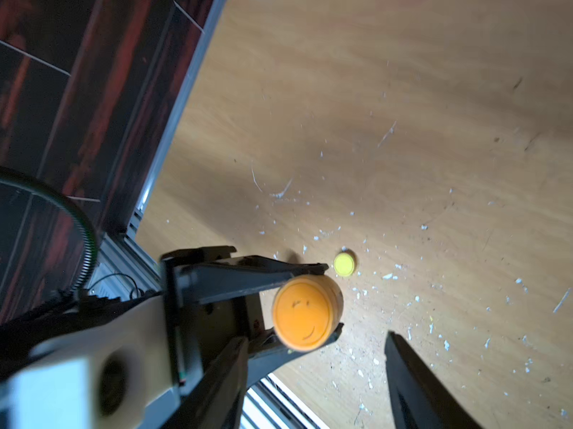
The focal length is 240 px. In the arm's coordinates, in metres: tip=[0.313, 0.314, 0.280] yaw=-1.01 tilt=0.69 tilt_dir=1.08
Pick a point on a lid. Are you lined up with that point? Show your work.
Lid: pixel (307, 312)
Where the gripper would land, going straight down: (329, 331)
Error right in the picture: about -0.010 m
Error up in the picture: about 0.008 m
Picture right, in the arm's axes = (cos(yaw), sin(yaw)) = (cos(-1.01), sin(-1.01)) = (0.532, -0.847)
Picture up, in the arm's axes = (-sin(yaw), cos(yaw)) = (0.847, 0.532)
Move = error right * picture right + error up * picture up = -0.010 * (0.532, -0.847) + 0.008 * (0.847, 0.532) = (0.001, 0.013) m
New position = tip + move = (0.313, 0.314) + (0.001, 0.013) = (0.314, 0.327) m
Length of the move = sqrt(0.001^2 + 0.013^2) = 0.013 m
Lined up (within 0.02 m)? 0.013 < 0.02, so yes
